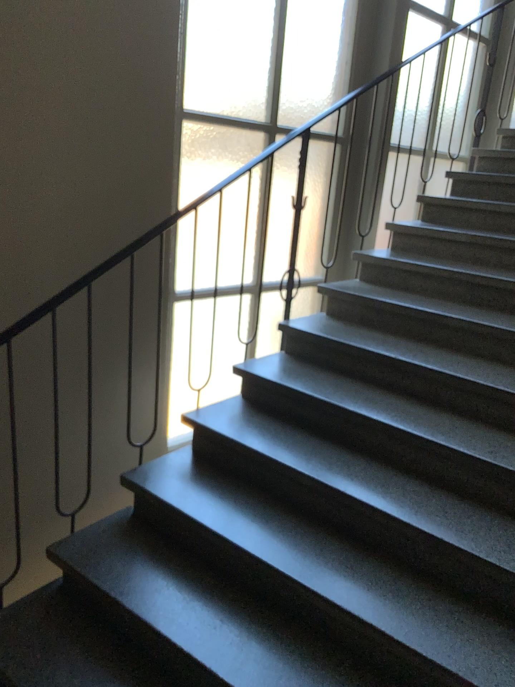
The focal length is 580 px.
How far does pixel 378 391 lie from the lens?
249 centimetres

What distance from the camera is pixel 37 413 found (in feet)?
7.24

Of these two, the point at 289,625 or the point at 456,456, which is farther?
the point at 456,456

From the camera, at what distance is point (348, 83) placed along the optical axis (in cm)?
346

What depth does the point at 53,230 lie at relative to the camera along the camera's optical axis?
2162 millimetres

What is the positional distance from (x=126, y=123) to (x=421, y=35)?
7.65 feet

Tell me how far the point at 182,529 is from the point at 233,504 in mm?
206

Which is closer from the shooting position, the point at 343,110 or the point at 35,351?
the point at 35,351

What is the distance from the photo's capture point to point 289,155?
10.8 feet

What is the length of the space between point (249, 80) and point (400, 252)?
1.28 m

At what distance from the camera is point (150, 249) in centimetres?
248

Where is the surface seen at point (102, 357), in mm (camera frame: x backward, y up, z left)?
(-2439, -89, 653)

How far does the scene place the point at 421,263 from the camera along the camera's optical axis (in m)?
3.07

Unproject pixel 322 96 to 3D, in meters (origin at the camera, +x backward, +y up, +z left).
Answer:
(-3.38, 1.40, -0.38)

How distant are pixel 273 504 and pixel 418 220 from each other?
2138mm

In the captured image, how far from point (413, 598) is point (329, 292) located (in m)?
1.65

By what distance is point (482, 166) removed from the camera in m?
3.67

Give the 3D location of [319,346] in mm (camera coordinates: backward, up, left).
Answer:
(-2729, -48, -296)

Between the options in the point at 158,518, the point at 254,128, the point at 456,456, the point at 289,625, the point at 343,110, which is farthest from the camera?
the point at 254,128

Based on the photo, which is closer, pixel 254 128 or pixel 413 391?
pixel 413 391

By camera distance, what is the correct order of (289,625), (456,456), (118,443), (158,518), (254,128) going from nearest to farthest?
(289,625)
(456,456)
(158,518)
(118,443)
(254,128)

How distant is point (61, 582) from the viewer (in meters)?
2.05

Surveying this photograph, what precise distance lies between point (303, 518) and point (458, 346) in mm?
1083
